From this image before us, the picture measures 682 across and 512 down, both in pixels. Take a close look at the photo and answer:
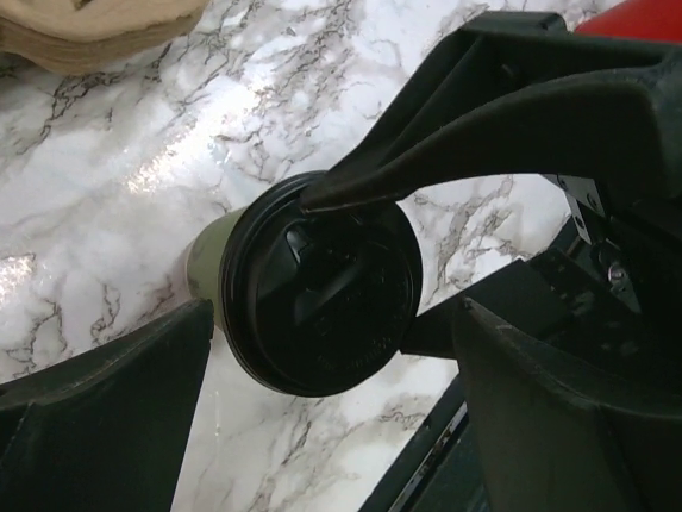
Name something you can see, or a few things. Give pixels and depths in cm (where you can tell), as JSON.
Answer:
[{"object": "olive-green cup", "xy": [205, 260]}, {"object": "black sip lid", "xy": [324, 299], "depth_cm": 17.4}]

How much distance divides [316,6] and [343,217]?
222 millimetres

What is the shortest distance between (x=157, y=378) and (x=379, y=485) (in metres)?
0.263

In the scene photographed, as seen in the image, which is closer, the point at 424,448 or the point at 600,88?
the point at 600,88

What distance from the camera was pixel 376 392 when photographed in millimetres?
328

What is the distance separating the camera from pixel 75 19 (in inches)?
7.44

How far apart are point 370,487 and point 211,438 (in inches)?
4.74

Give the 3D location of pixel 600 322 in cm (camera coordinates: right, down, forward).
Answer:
(8.7, 2.2, 15.3)

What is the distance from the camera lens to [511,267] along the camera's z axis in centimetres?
19.5

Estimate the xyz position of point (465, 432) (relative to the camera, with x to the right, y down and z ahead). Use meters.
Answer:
(0.099, 0.140, 0.368)

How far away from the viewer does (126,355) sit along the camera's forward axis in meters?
0.097

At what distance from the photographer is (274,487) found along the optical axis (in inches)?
11.33

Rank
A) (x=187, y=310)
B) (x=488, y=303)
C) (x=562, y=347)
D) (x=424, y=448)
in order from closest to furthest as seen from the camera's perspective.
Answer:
(x=187, y=310) → (x=562, y=347) → (x=488, y=303) → (x=424, y=448)

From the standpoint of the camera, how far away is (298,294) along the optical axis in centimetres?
16.7

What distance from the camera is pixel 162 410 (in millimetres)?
112

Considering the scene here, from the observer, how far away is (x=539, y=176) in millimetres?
432

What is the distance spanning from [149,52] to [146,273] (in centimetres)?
12.7

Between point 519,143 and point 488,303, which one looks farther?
point 488,303
